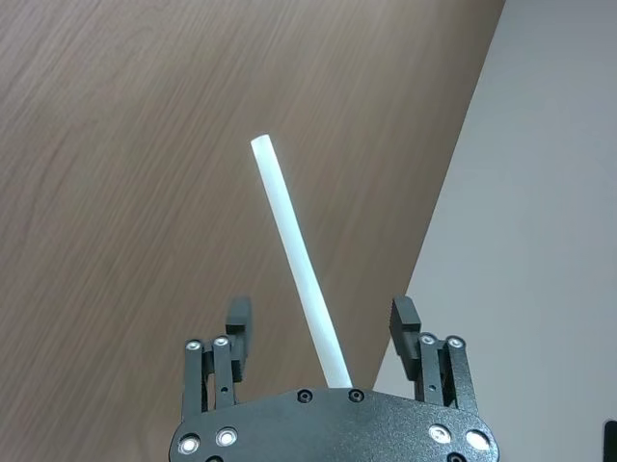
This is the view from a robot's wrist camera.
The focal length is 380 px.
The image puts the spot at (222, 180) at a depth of 0.35 meters.
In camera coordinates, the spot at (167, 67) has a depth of 0.29 meters.
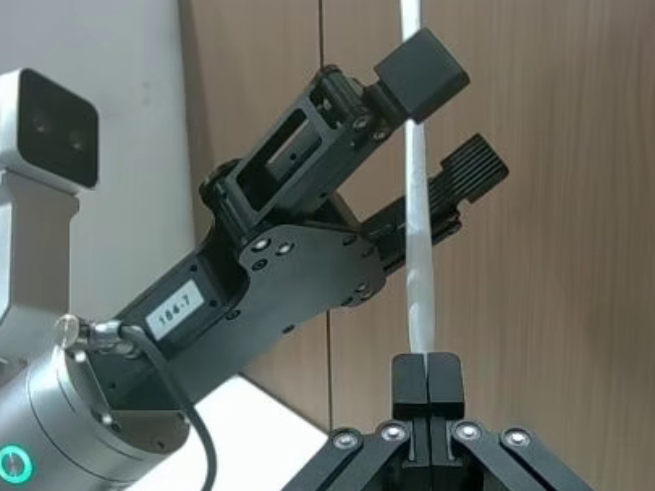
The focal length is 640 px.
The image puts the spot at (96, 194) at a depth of 0.85 meters.
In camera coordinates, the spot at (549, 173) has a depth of 0.40 meters.
